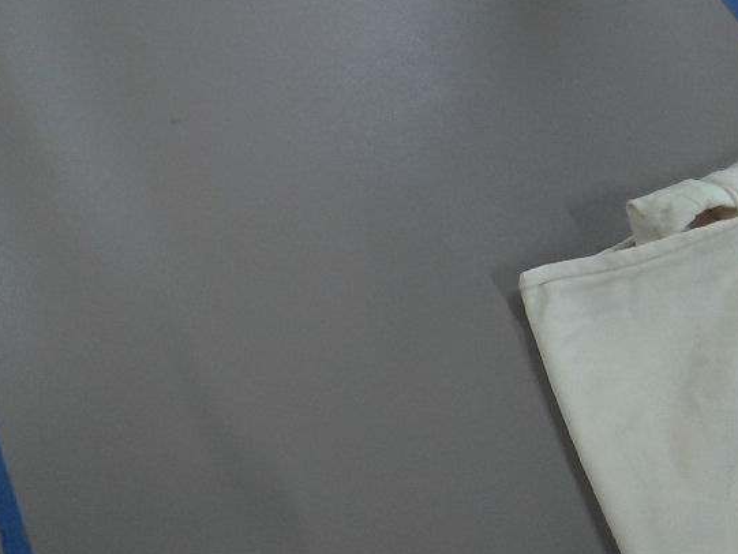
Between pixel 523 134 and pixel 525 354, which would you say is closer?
pixel 525 354

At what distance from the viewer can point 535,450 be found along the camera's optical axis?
0.26m

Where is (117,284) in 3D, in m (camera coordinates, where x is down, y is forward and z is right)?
(0.003, 0.271, -0.109)

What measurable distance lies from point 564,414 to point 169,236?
7.23 inches

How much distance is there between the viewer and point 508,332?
0.888ft

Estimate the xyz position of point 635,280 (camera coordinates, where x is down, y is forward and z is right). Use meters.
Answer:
(0.002, 0.279, 0.115)

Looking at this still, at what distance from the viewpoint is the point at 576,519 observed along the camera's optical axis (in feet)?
0.81

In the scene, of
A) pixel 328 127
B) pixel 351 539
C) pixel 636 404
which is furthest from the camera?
pixel 328 127

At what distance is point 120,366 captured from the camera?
10.20 inches

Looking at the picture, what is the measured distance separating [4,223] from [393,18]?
0.21 meters

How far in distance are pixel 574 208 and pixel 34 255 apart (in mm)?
241

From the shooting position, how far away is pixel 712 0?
1.086ft

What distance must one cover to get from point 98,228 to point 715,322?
0.27 metres

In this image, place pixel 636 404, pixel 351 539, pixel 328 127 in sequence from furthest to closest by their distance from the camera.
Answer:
pixel 328 127, pixel 636 404, pixel 351 539

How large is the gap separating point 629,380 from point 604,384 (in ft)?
0.03

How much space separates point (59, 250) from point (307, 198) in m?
0.11

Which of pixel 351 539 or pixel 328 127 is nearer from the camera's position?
pixel 351 539

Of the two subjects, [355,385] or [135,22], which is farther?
[135,22]

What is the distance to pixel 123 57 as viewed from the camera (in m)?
0.31

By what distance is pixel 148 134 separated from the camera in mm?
295

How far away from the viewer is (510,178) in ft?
0.97

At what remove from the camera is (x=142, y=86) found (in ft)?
0.99

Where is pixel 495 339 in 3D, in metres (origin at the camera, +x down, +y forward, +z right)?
(0.026, 0.269, 0.053)
